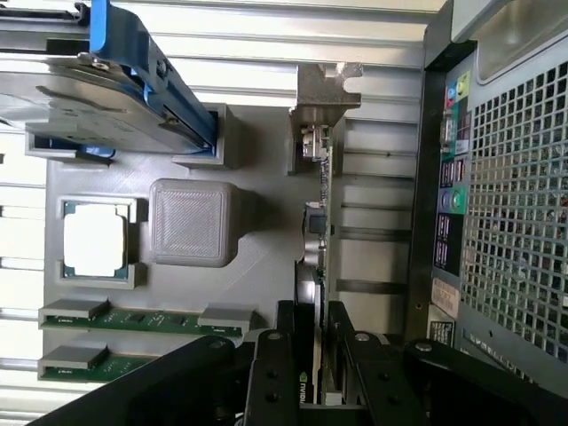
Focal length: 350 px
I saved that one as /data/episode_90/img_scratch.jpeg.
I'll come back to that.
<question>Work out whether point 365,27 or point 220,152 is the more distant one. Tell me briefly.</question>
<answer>Farther: point 365,27</answer>
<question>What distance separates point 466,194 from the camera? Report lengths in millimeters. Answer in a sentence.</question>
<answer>The camera is 199mm from point 466,194.</answer>
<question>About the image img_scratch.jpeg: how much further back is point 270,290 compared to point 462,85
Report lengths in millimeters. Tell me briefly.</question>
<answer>Around 47mm, I think.</answer>
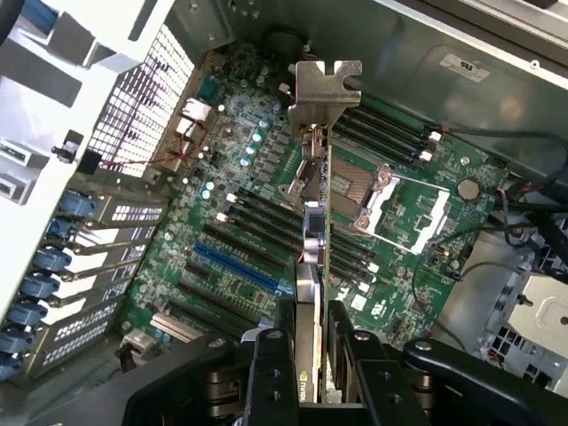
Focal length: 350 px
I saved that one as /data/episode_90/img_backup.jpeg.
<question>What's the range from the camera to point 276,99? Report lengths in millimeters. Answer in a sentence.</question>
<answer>That's 344mm.</answer>
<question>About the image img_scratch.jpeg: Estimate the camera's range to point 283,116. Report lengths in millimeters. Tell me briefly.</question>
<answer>About 252mm from the camera.</answer>
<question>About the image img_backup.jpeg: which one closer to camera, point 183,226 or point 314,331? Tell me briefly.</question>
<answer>Should be point 314,331.</answer>
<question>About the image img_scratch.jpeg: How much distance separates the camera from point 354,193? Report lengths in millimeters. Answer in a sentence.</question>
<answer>The depth is 259mm.</answer>
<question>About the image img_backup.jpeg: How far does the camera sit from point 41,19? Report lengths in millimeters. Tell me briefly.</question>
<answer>Looks like 319mm.</answer>
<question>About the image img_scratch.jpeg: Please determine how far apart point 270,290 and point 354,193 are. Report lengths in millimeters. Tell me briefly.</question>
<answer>Just about 95mm.</answer>
